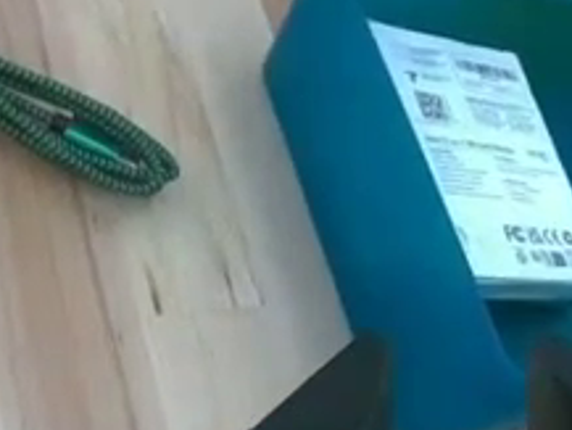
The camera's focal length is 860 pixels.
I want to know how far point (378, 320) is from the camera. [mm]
280 mm

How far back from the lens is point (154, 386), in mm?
250 mm

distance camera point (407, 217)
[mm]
263 mm

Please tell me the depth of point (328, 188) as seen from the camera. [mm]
303 mm

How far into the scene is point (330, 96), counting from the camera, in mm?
298 mm

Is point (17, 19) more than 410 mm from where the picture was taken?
nope

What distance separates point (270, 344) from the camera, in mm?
278 mm

